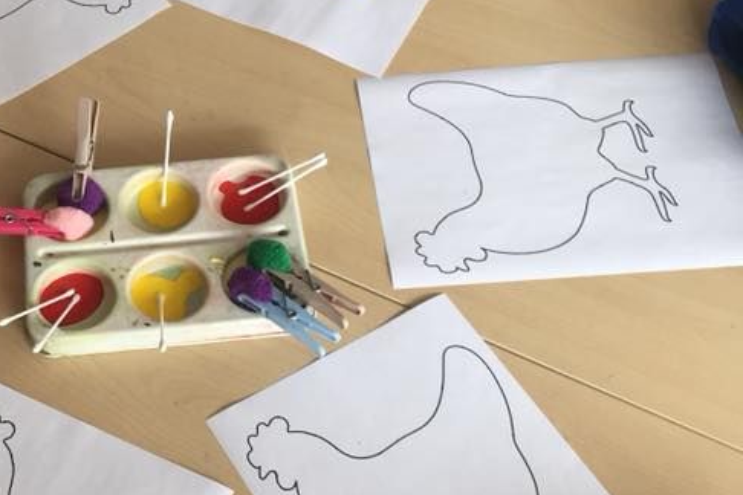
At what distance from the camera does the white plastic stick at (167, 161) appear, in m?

1.176 m.

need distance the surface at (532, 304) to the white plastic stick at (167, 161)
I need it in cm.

26.3 cm.

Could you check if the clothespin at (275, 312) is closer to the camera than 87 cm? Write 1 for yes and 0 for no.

0

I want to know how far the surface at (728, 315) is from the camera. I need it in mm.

1142 mm.

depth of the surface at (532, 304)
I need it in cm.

115.0 cm.

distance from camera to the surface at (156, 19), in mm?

1285 mm.

